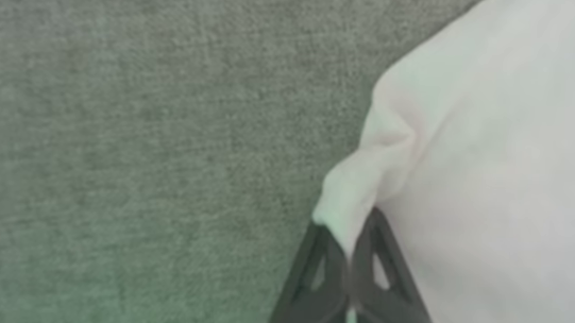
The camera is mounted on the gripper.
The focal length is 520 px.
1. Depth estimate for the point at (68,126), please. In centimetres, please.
The point at (68,126) sits about 9.6 centimetres away.
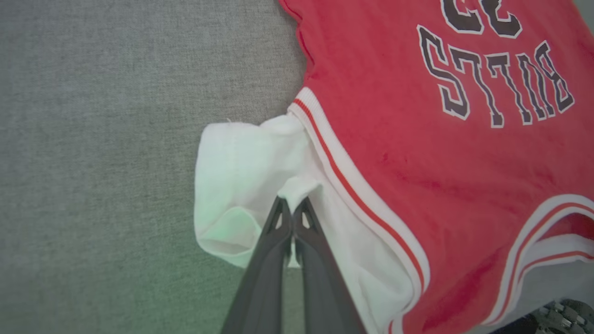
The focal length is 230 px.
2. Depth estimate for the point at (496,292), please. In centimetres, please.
The point at (496,292) sits about 12.9 centimetres away.
